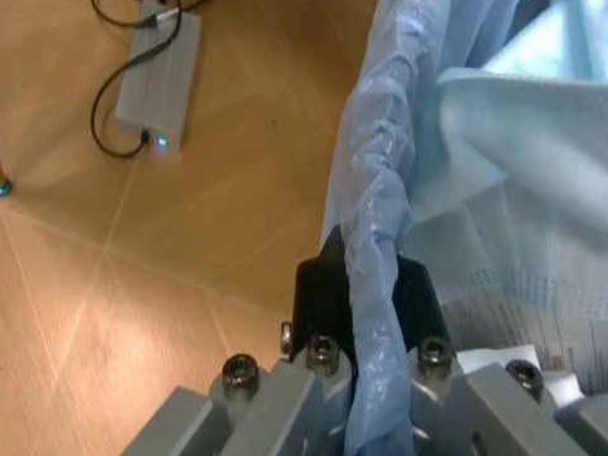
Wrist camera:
Input: Depth order question: does point (x=287, y=15) come after point (x=101, y=264) going away from the camera? Reply YES or NO.
Output: YES
Input: Pick the nearer of the power strip @ (x=155, y=78) and point (x=33, y=337).
Output: point (x=33, y=337)
Input: What's the length of the vector from point (x=160, y=11) to the power strip @ (x=155, y=78) (m)?
Output: 0.133
Input: Guess how far point (x=160, y=11) is from the lens. In m, please.
Output: 0.977
Input: Compute the depth of point (x=329, y=65) in camera coordinates. In m, please.
Output: 1.117
Input: How far does point (x=140, y=162) lie from the point of view of this shot (m)?
Output: 0.916
Input: Could you work out the distance between point (x=101, y=264) and point (x=40, y=327) (m)?
Output: 0.133
Input: So how far is point (x=287, y=15) from point (x=140, y=162) (m)?
Output: 0.497
